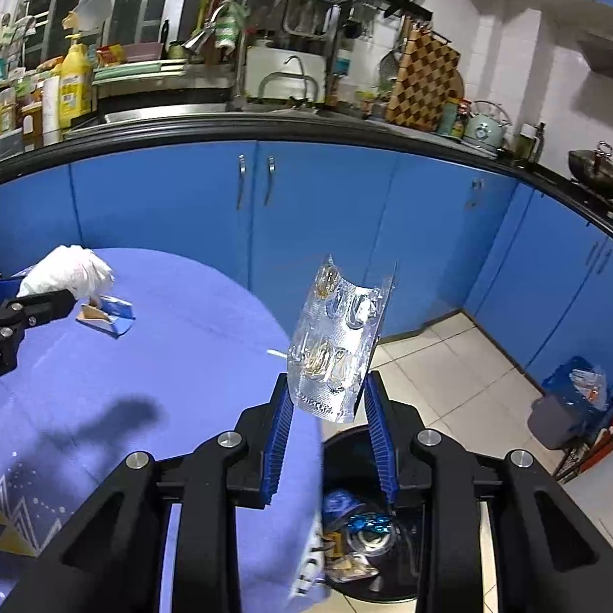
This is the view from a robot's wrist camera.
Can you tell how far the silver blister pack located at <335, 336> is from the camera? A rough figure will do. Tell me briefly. The silver blister pack located at <335, 336> appears at a camera distance of 0.13 meters.
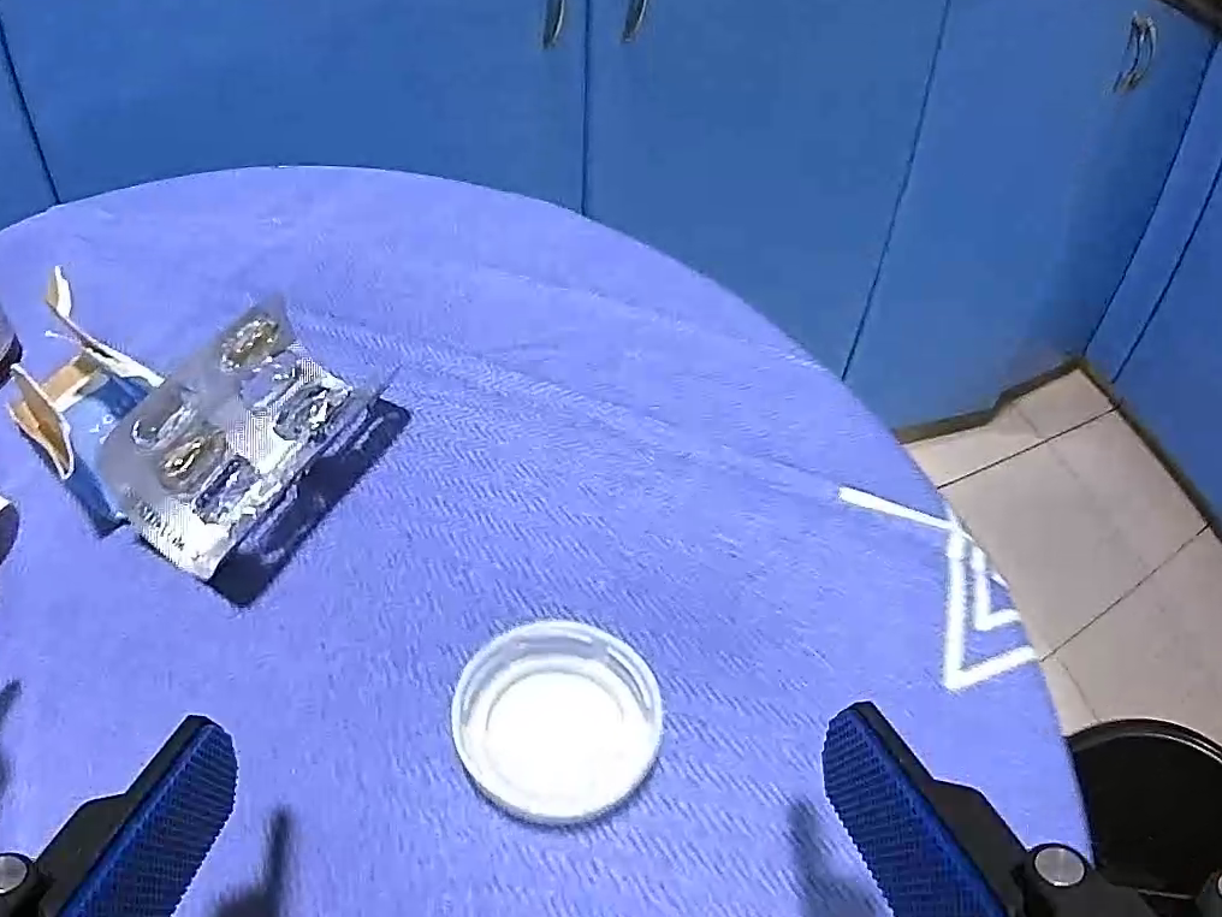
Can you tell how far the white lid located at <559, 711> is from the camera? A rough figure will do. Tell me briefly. The white lid located at <559, 711> appears at a camera distance of 0.14 meters.
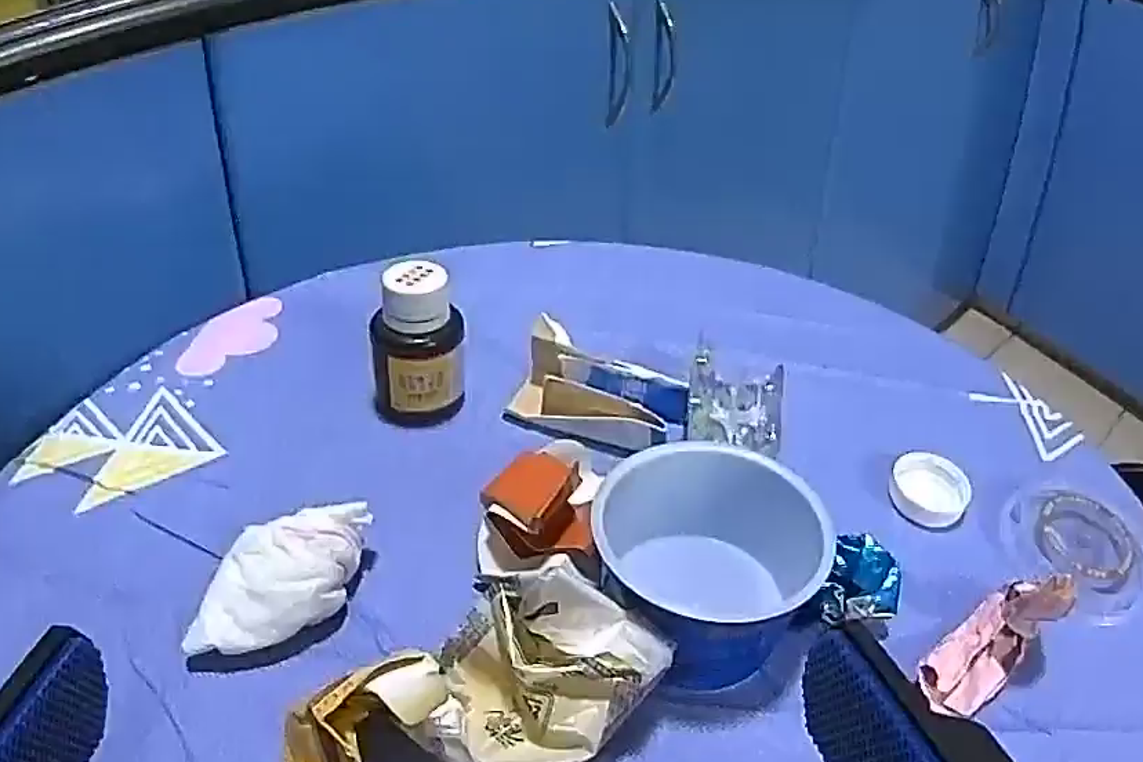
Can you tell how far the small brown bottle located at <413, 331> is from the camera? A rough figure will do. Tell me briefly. The small brown bottle located at <413, 331> appears at a camera distance of 0.38 meters.
